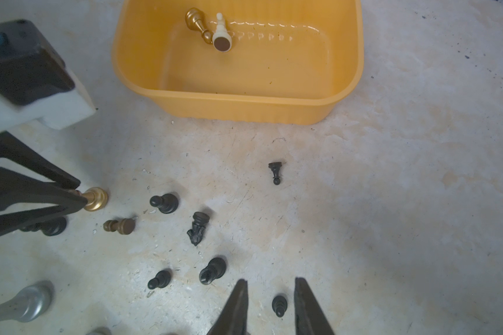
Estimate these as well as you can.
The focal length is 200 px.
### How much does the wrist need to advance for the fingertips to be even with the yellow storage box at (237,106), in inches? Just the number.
5.3

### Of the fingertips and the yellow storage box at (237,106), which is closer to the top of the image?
the yellow storage box at (237,106)

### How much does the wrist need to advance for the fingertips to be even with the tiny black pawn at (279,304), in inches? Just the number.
2.1

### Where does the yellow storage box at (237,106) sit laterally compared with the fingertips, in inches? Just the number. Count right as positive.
-1.4

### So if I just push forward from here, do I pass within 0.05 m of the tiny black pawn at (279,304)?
nope

